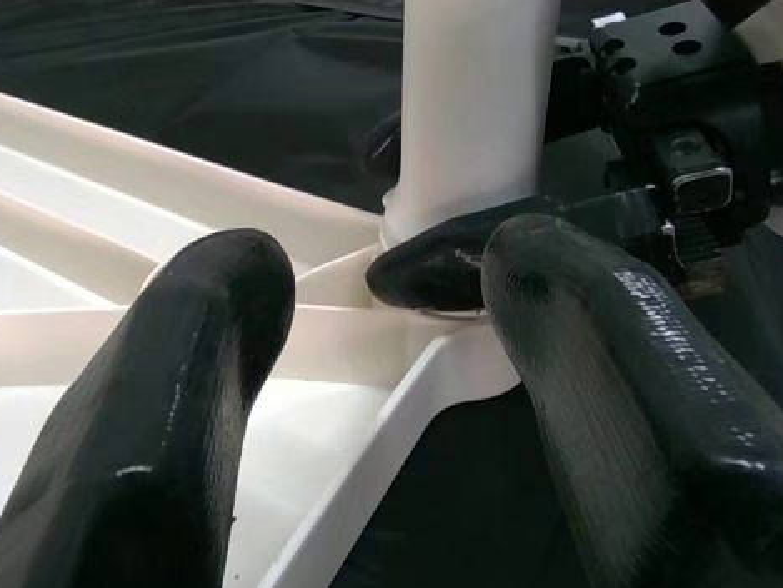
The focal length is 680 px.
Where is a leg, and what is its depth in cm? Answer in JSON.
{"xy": [478, 9], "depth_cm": 13.8}
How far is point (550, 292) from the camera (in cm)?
7.9
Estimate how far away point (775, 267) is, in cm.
21.6
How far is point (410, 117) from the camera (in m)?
0.160
